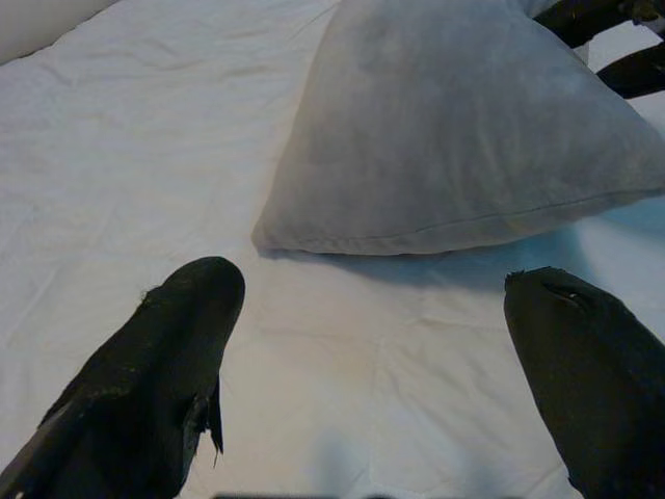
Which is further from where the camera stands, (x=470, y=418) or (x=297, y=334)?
(x=297, y=334)

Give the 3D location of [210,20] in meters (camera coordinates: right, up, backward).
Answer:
(-0.227, 0.417, -0.755)

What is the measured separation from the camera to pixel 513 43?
0.792 ft

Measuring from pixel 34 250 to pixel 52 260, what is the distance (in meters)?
0.038

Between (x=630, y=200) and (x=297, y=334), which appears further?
(x=297, y=334)

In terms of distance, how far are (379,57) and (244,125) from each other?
0.949ft

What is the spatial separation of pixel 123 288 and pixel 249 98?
0.300 m

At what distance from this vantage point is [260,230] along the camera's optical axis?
36.4 cm

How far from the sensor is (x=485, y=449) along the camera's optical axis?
264 mm

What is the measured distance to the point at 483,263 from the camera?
1.063 feet

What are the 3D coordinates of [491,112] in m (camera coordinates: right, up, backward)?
(0.088, 0.080, -0.241)

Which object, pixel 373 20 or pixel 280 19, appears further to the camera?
pixel 280 19

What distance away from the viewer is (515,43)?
241 mm

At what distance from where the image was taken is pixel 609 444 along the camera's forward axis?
2.60 inches

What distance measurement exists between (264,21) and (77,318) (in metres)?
0.555

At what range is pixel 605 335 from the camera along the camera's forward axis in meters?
0.069

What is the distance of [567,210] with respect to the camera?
0.789 ft

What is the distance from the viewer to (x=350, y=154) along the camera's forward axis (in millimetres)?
281

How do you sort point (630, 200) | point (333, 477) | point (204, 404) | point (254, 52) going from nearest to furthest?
point (204, 404)
point (630, 200)
point (333, 477)
point (254, 52)

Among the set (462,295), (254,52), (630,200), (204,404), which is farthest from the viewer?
(254,52)

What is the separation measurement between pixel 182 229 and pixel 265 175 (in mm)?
103

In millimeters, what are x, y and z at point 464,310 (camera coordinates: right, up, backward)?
(93, -42, -310)

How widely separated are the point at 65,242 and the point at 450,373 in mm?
425
